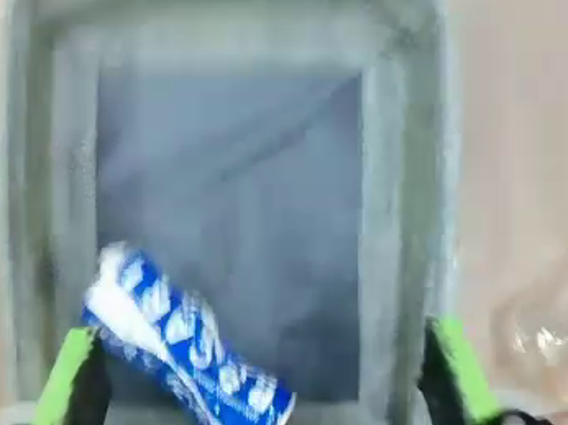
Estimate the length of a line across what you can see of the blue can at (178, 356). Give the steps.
True size ≈ 5.0 cm
Edge pixels: (157, 381), (214, 315)
Size in pixels = sqrt((214 - 157)^2 + (381 - 315)^2) = 87 px
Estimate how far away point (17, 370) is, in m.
0.273
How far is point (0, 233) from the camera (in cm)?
27.2
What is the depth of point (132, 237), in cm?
35.1
